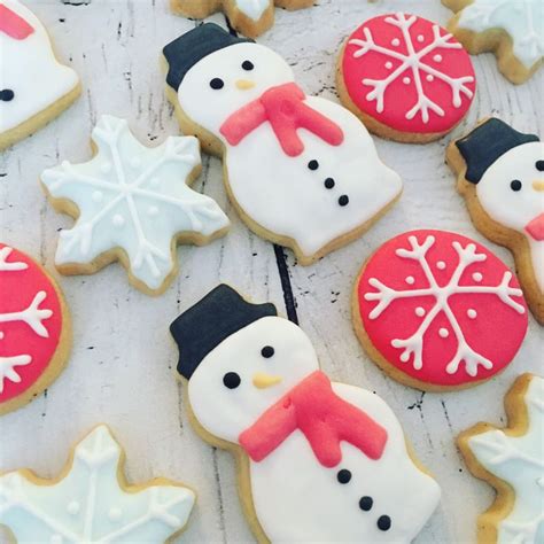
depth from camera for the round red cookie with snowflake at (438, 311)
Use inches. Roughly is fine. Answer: 16 in from the camera.
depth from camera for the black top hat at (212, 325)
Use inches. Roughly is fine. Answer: 15 in from the camera.
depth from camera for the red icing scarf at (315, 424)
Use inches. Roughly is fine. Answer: 15 in from the camera.
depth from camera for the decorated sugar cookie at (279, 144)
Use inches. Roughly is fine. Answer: 16 in from the camera.
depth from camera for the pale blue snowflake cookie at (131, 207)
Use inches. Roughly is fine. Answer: 16 in from the camera.
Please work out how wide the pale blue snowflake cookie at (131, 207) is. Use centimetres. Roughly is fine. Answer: 6 cm, roughly.
